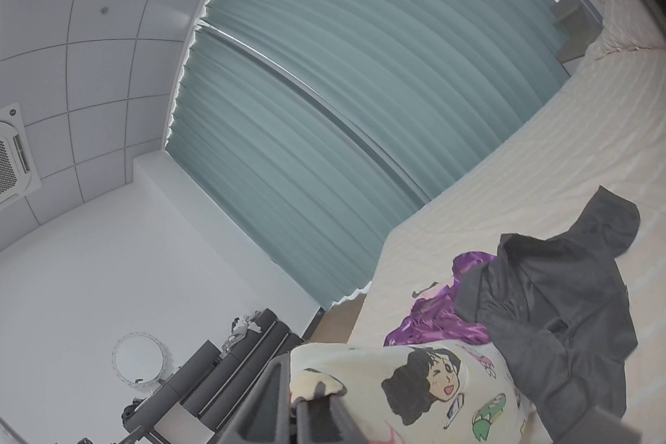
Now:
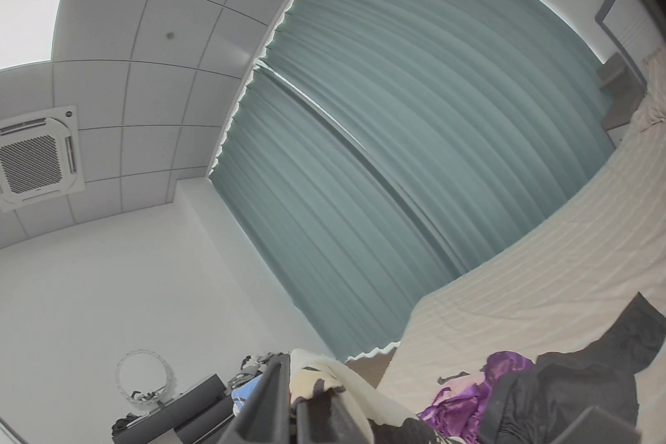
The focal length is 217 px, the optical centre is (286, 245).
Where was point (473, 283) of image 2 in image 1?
[437, 208]
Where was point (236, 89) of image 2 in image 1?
[180, 53]
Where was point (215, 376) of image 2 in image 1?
[208, 342]
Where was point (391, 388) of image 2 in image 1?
[371, 313]
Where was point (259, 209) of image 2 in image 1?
[221, 171]
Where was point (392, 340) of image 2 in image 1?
[369, 278]
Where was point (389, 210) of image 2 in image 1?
[349, 151]
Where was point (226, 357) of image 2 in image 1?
[215, 323]
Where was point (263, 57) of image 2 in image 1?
[204, 16]
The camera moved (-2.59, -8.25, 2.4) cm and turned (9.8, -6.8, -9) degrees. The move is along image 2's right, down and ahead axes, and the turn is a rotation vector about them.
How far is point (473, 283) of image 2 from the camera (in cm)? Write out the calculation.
Same point in image 1: (437, 208)
Lens distortion: too large to triangulate
Depth by eye ~ 80.8 cm
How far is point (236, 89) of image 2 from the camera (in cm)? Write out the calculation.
Same point in image 1: (180, 53)
Lens distortion: too large to triangulate
Depth by eye ~ 195.9 cm
